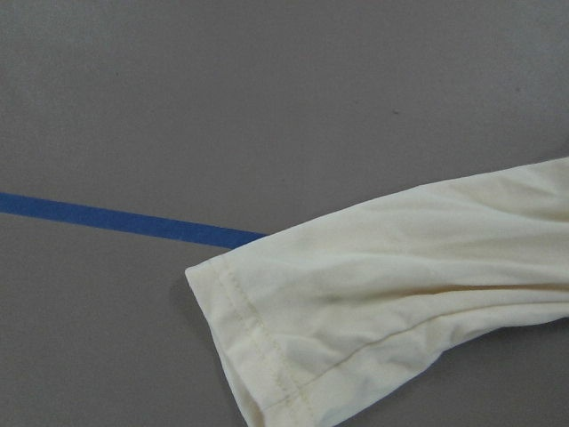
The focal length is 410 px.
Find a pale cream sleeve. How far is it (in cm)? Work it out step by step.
Position in the image: (326, 311)
Opposite edges: (370, 200), (434, 360)
Size in the image = √((434 - 370)² + (360 - 200)²) = 172 px
True size ≈ 7.9 cm
Depth = focal length · true size / size in the image = 410 · 7.9 / 172 = 18.8 cm
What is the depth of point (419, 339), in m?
0.18
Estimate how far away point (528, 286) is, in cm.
19.1
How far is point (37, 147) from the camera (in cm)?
21.6
